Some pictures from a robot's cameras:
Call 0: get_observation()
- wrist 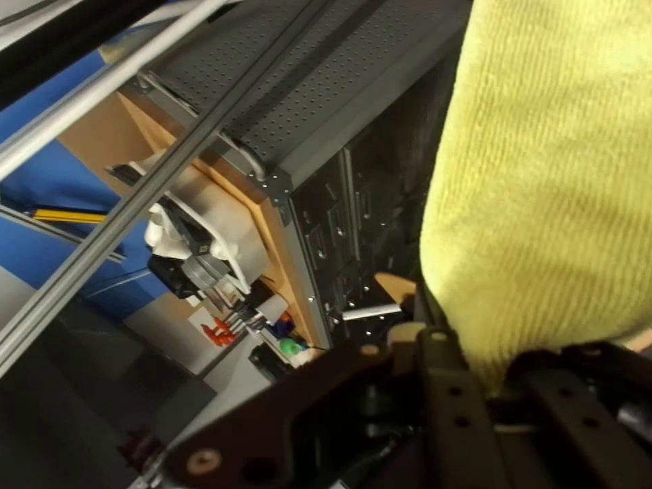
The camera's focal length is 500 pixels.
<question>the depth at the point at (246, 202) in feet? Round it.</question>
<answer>4 feet</answer>
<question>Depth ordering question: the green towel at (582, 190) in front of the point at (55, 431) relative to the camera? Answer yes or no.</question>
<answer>Yes</answer>
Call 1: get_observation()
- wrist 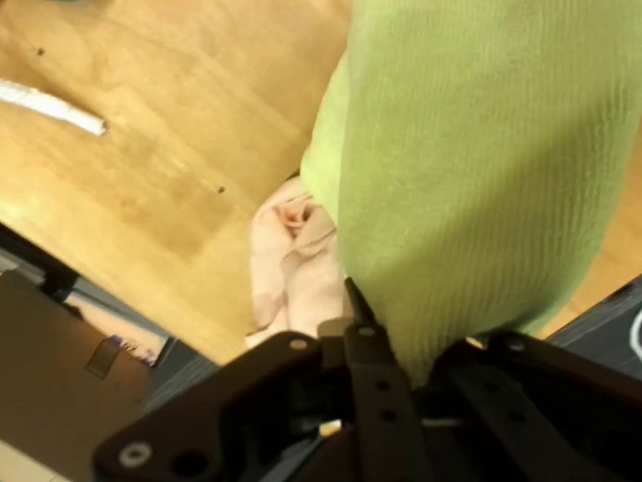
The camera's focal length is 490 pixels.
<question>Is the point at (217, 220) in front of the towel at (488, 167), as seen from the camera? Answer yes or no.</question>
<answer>No</answer>
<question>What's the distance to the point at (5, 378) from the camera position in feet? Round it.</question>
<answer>2 feet</answer>
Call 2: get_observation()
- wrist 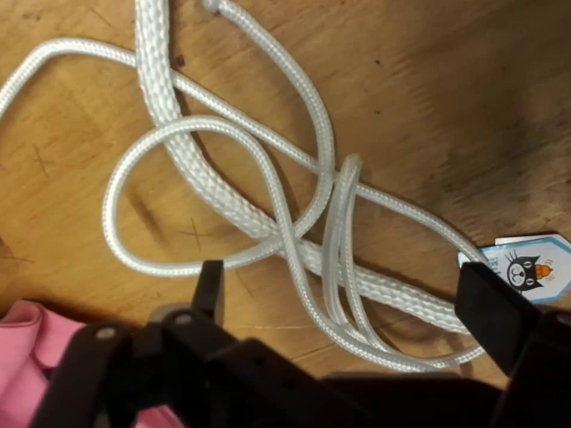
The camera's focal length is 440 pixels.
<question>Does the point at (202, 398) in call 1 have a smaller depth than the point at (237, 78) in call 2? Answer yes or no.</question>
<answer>Yes</answer>
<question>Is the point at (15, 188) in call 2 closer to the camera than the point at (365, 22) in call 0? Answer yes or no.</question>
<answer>Yes</answer>
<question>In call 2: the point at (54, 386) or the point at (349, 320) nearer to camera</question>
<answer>The point at (54, 386)</answer>
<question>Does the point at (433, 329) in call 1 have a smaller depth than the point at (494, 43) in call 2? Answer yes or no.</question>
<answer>Yes</answer>
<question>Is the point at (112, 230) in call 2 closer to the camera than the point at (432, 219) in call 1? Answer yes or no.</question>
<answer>No</answer>
